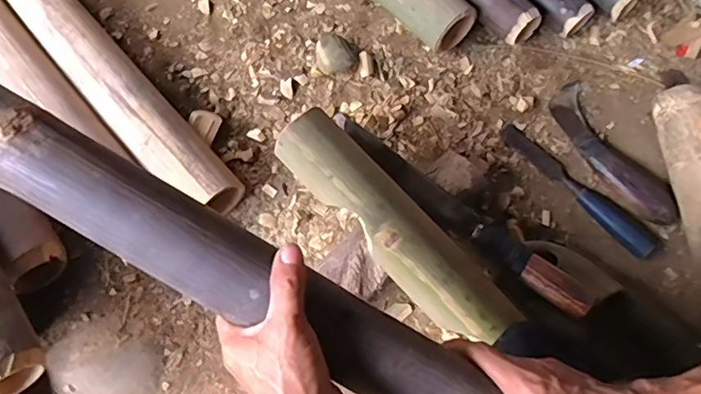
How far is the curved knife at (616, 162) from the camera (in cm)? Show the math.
Opposite edges: (556, 92), (671, 224)
Real size across the line of sight ≈ 22.8 cm
Size in the image = √((671 - 556)² + (224 - 92)²) = 175 px
Focal length ≈ 530 px
Distance = focal length · real size / size in the image = 530 · 22.8 / 175 = 69.1 cm
